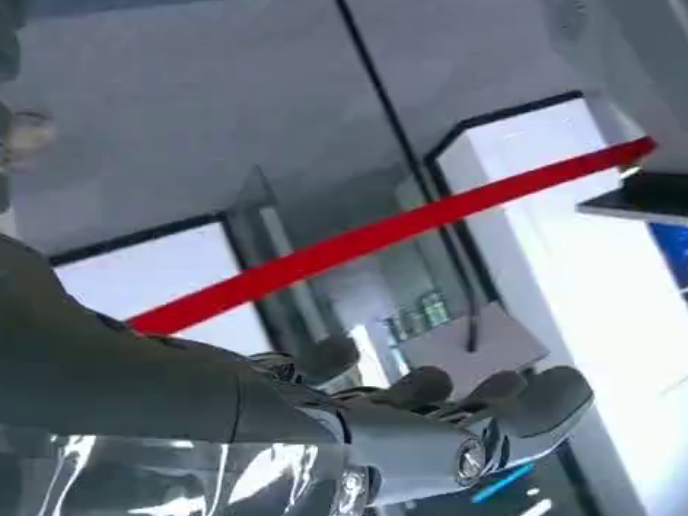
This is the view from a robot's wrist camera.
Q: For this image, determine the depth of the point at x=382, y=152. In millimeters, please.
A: Looks like 3414 millimeters.
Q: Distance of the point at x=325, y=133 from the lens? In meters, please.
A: Estimated at 2.874 meters.
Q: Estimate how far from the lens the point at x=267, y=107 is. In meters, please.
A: Estimated at 2.409 meters.
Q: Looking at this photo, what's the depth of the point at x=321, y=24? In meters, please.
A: It's about 1.983 meters away.
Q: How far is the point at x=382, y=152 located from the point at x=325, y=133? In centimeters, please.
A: Around 61.4 centimeters.
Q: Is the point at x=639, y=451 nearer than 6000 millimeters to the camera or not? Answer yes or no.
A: Yes.
